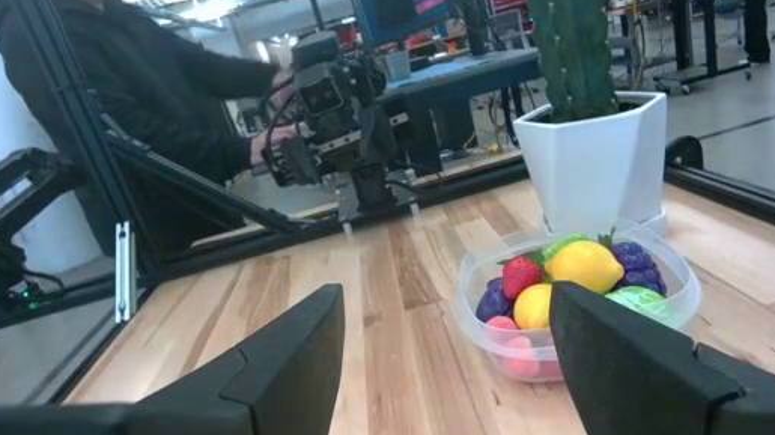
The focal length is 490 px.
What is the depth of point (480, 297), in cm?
42.7
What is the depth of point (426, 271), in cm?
56.0
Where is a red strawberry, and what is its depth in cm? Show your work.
Position in the image: (522, 271)
Endpoints: (502, 285), (536, 263)
Span in pixels = sqrt((536 - 502)^2 + (285 - 263)^2) = 40 px
Actual span ≈ 3.3 cm
Distance = focal length * actual span / span in pixels = 490 * 3.3 / 40 = 40.4 cm
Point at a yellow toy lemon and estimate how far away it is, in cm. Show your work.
Position in the image: (586, 265)
Endpoints: (556, 255), (622, 274)
Span in pixels = sqrt((622 - 556)^2 + (274 - 255)^2) = 69 px
Actual span ≈ 4.8 cm
Distance = focal length * actual span / span in pixels = 490 * 4.8 / 69 = 34.1 cm
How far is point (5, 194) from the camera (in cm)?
74.4
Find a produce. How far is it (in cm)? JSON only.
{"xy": [643, 274], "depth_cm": 36.4}
